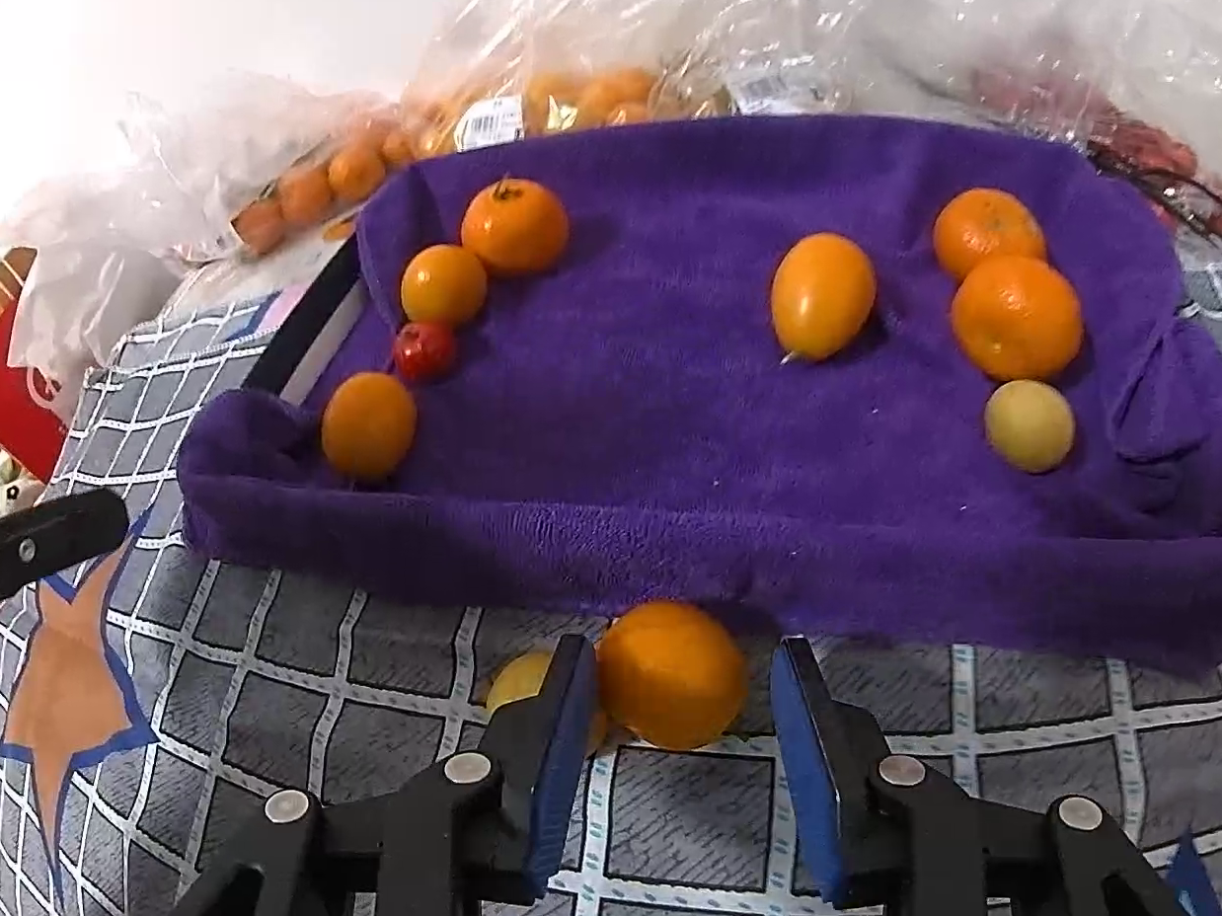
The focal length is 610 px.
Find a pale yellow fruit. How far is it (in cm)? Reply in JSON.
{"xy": [1028, 424], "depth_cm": 13.7}
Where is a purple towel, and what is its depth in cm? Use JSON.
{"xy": [670, 469], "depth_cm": 17.0}
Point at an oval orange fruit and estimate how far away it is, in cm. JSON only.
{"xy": [823, 294], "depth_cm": 16.7}
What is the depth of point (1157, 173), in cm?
20.1
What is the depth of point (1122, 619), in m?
0.111
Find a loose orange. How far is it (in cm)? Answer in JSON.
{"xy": [670, 673], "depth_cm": 11.7}
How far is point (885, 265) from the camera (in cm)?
19.9
